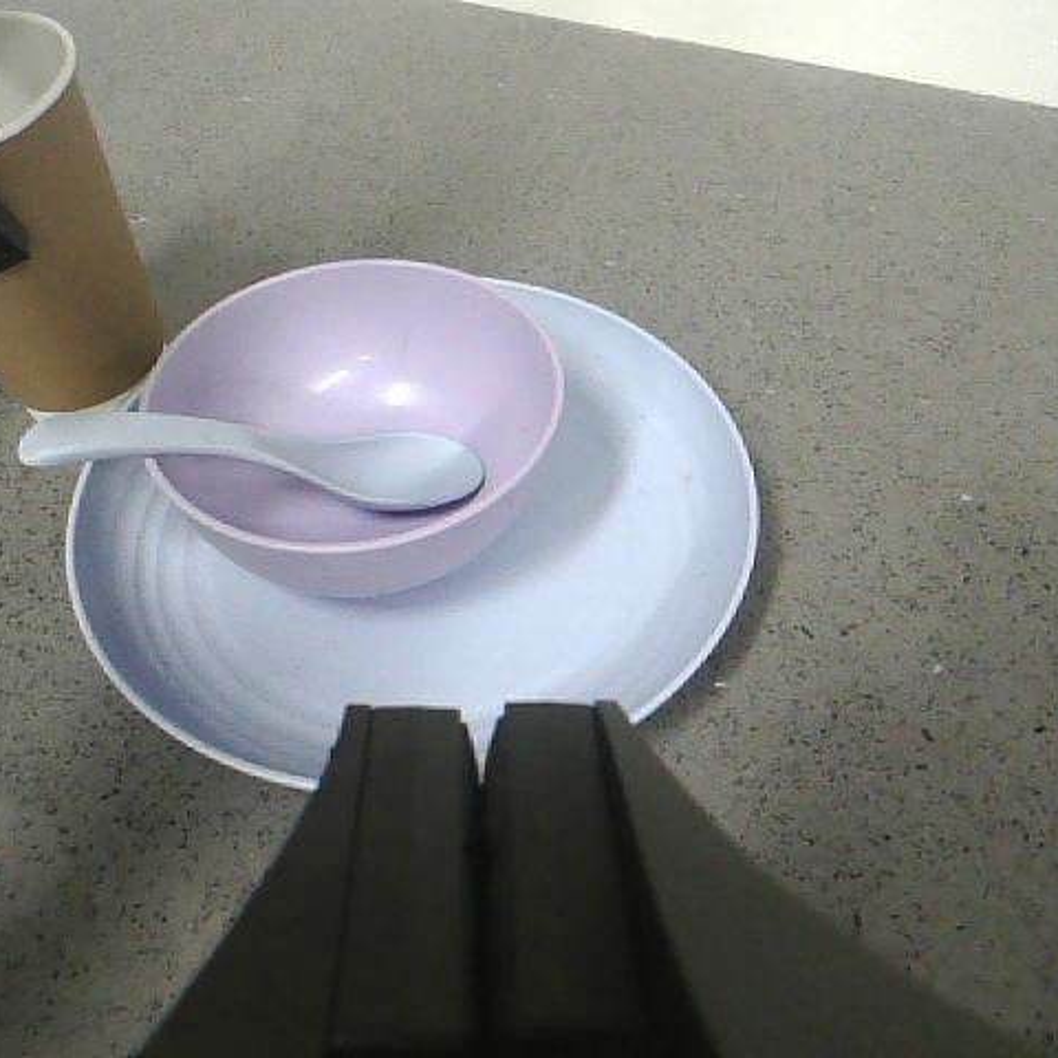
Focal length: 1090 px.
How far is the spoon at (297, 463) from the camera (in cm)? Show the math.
Real size ≈ 14.8 cm
Opposite edges: (21, 443), (483, 477)
Apparent size = √((483 - 21)² + (477 - 443)²) = 463 px
Distance from the camera = focal length × real size / apparent size = 1090 × 14.8 / 463 = 34.8 cm
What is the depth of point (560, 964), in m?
0.080
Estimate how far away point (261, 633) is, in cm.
34.7
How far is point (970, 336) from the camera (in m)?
0.447
